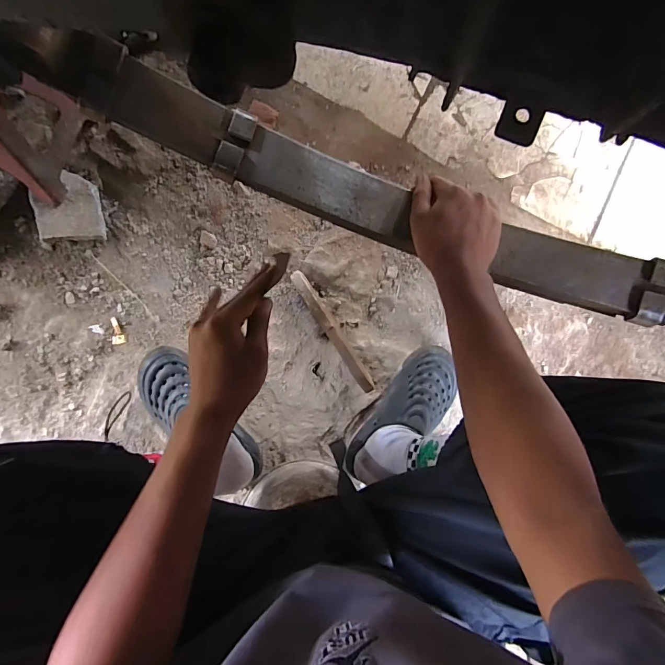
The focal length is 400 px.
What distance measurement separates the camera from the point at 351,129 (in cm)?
72.7

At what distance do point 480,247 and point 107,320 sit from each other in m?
0.613

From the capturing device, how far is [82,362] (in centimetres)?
69.4

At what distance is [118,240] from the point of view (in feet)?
2.281

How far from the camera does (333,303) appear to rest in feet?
2.344

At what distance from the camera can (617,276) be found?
1.512 feet

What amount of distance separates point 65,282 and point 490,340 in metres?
0.689

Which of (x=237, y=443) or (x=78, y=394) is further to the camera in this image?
(x=78, y=394)

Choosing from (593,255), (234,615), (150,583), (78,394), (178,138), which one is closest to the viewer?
(150,583)

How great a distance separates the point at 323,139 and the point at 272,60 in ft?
2.127

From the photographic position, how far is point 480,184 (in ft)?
2.460

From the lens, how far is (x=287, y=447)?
72.3cm

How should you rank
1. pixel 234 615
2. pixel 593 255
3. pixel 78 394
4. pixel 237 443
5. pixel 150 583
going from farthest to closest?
pixel 78 394 > pixel 237 443 > pixel 593 255 > pixel 234 615 > pixel 150 583

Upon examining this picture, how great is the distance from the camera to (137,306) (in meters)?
0.702

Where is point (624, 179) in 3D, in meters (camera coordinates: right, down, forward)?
(0.780, -0.410, 1.081)

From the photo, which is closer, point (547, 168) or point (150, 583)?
point (150, 583)

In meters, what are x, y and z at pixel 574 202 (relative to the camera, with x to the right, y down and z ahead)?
(0.458, -0.246, 0.765)

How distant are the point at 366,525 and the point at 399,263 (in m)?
0.443

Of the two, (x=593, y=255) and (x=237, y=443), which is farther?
(x=237, y=443)

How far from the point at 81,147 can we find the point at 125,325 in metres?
0.305

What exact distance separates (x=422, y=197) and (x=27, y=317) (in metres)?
0.673

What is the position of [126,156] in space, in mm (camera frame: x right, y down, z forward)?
(-342, -293, 673)

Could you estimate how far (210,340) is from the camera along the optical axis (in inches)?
14.31
